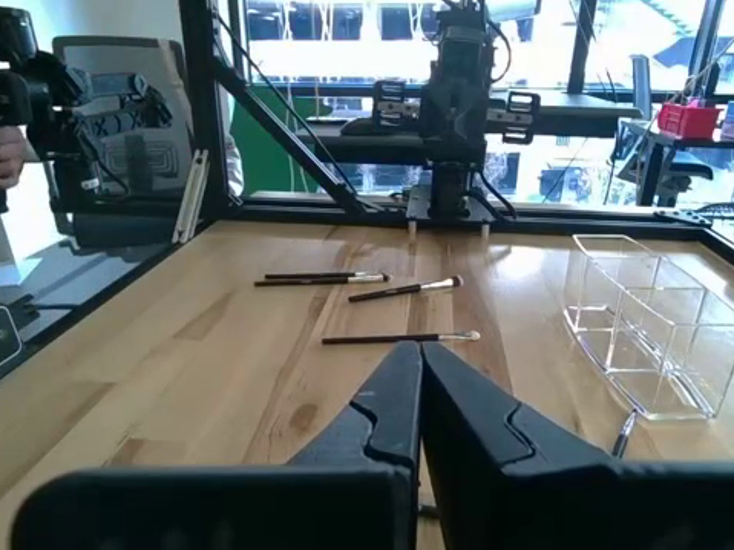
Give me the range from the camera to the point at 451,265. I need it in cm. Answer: ~60.9 cm.
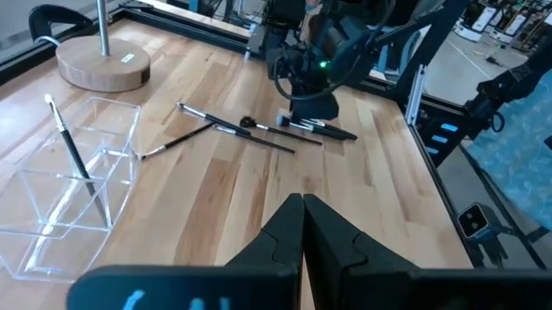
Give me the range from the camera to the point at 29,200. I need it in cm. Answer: ~31.6 cm.
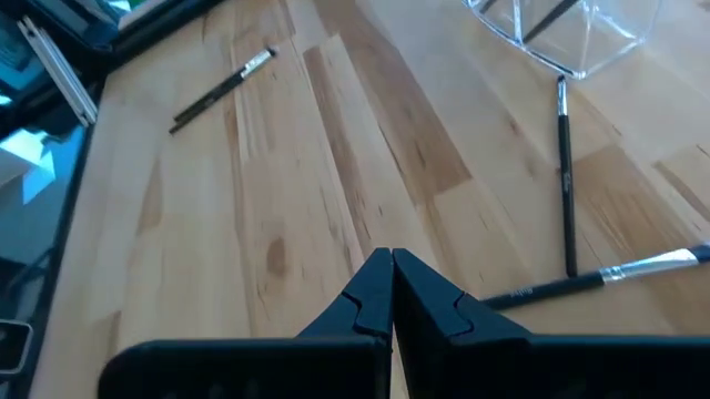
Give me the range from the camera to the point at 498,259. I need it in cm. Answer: ~20.5 cm.
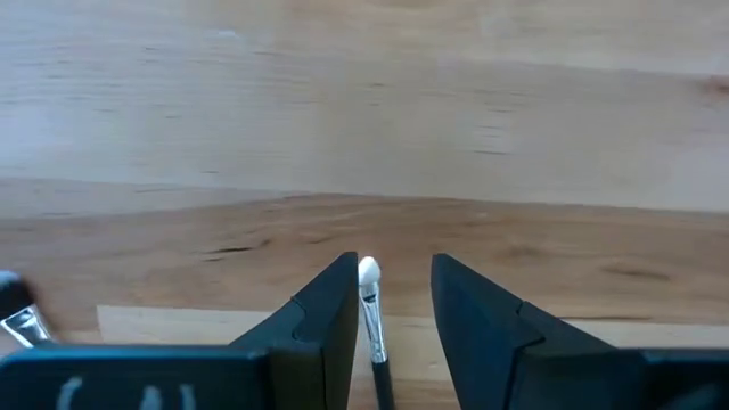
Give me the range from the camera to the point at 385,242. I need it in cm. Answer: ~12.7 cm.
